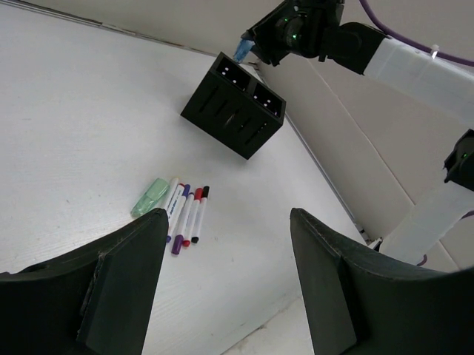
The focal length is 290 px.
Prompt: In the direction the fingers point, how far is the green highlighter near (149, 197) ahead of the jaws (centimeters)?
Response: 19.2 centimeters.

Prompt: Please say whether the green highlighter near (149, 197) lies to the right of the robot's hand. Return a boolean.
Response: False

